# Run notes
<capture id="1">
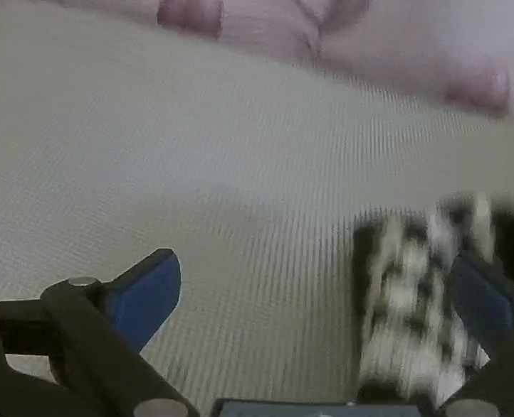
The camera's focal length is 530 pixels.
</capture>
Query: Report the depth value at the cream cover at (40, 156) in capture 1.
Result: From the lens, the cream cover at (40, 156) in capture 1 is about 11.0 inches away.
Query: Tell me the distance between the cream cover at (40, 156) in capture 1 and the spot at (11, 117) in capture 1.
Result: The Euclidean distance from the cream cover at (40, 156) in capture 1 to the spot at (11, 117) in capture 1 measures 1.7 inches.
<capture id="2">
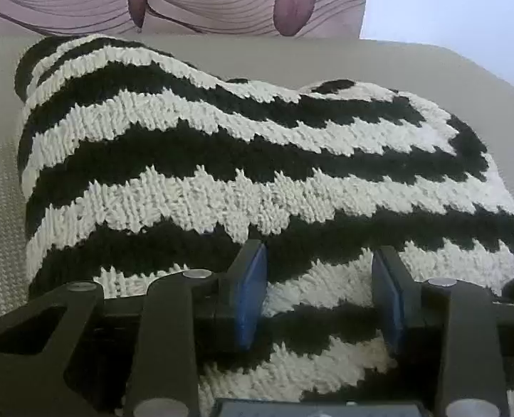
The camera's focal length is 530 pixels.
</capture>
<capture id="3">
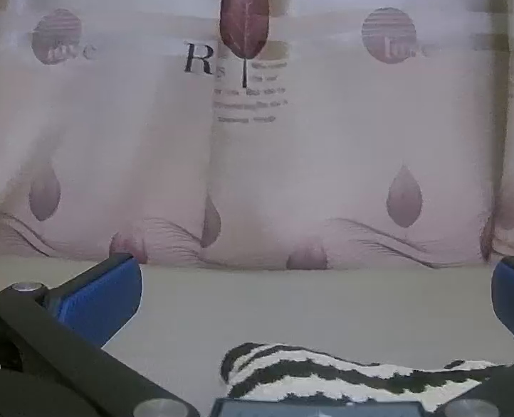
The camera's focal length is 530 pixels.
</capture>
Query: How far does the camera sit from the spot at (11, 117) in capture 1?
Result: The camera depth at the spot at (11, 117) in capture 1 is 11.7 inches.
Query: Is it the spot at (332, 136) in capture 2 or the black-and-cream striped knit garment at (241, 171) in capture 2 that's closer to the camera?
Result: Of the spot at (332, 136) in capture 2 and the black-and-cream striped knit garment at (241, 171) in capture 2, the shallower in depth is the black-and-cream striped knit garment at (241, 171) in capture 2.
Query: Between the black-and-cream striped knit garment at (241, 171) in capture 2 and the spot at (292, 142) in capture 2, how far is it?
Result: The distance of the spot at (292, 142) in capture 2 from the black-and-cream striped knit garment at (241, 171) in capture 2 is about 1.4 inches.
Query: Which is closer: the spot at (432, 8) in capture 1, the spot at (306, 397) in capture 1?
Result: Out of the spot at (432, 8) in capture 1 and the spot at (306, 397) in capture 1, closest to the camera is the spot at (306, 397) in capture 1.
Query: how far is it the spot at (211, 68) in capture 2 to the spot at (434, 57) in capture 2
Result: In the real scene, the spot at (211, 68) in capture 2 and the spot at (434, 57) in capture 2 are separated by 11.3 inches, point to point.
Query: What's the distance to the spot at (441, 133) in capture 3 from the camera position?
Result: Relative to the camera, the spot at (441, 133) in capture 3 sits at a depth of 27.0 inches.
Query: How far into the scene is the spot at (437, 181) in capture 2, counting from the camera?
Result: The camera sees the spot at (437, 181) in capture 2 at a depth of 8.7 inches.
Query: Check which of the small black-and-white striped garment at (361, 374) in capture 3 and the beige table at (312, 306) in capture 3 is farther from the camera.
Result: Comparing the beige table at (312, 306) in capture 3 and the small black-and-white striped garment at (361, 374) in capture 3, the more distant object is the beige table.
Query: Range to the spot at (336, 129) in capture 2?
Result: From where the picture was taken, the spot at (336, 129) in capture 2 is about 8.9 inches away.
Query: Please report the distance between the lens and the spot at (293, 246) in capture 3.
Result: The distance from the camera to the spot at (293, 246) in capture 3 comes out to 28.3 inches.
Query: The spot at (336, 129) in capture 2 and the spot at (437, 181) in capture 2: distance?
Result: The straight-line distance between the spot at (336, 129) in capture 2 and the spot at (437, 181) in capture 2 is 1.9 inches.
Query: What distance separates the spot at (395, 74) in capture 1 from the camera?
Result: The distance from the camera to the spot at (395, 74) in capture 1 comes out to 16.0 inches.
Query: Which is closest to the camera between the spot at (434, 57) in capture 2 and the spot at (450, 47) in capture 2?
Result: Between the spot at (434, 57) in capture 2 and the spot at (450, 47) in capture 2, the lens is nearest to the spot at (434, 57) in capture 2.
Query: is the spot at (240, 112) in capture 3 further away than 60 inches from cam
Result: no
